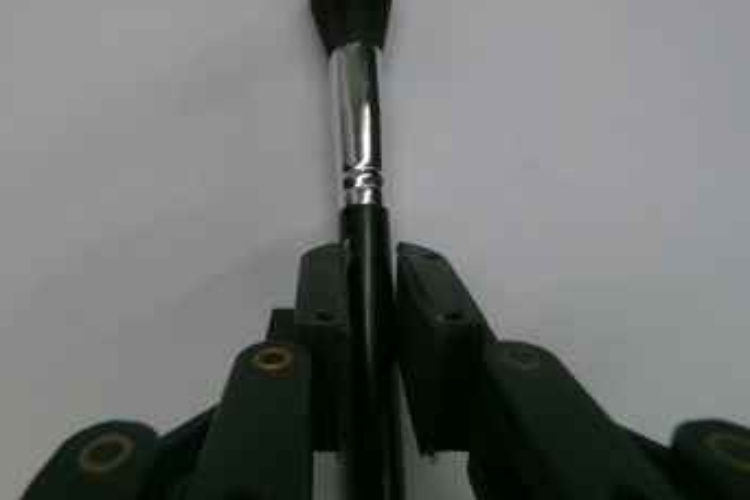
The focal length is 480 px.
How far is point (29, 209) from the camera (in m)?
0.122
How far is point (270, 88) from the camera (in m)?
0.132
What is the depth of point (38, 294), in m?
0.114
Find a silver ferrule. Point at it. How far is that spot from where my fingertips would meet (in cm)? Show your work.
Where the fingertips would meet: at (361, 287), depth: about 11.4 cm
Silver ferrule: at (356, 55), depth: about 10.8 cm
Forward = object depth - fingertip depth = 10.8 - 11.4 = -0.6 cm
Right of the fingertips: about -0.2 cm
Down from the fingertips: about -5.3 cm
Distance = sqrt(forward^2 + right^2 + down^2) = sqrt((-0.6)^2 + (-0.2)^2 + (-5.3)^2) = 5.3 cm
